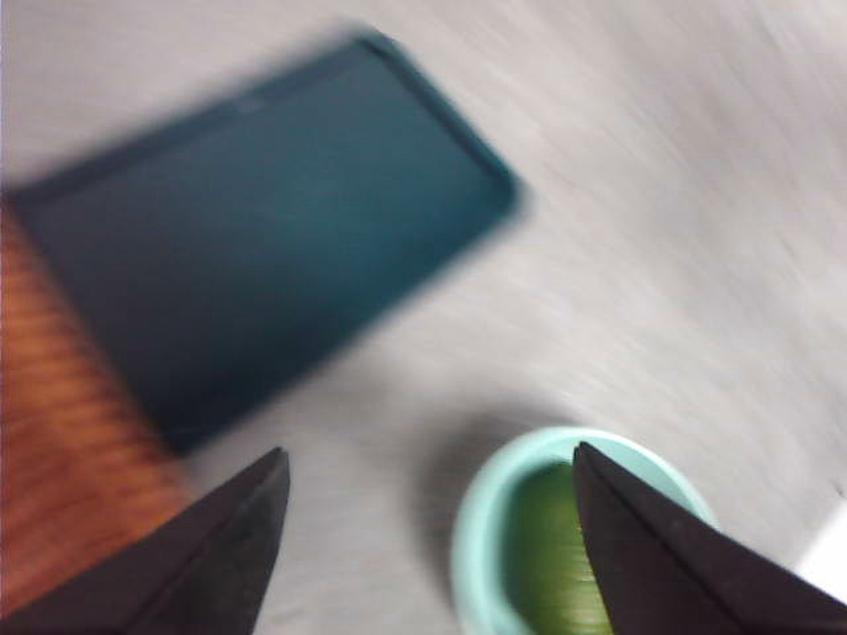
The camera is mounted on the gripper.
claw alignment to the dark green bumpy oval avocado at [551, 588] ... 4.8cm to the right / 12.4cm down
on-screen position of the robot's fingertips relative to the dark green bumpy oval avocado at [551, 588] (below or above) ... above
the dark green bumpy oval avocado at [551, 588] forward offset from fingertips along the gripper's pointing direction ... 9.3cm
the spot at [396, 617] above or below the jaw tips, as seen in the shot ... below
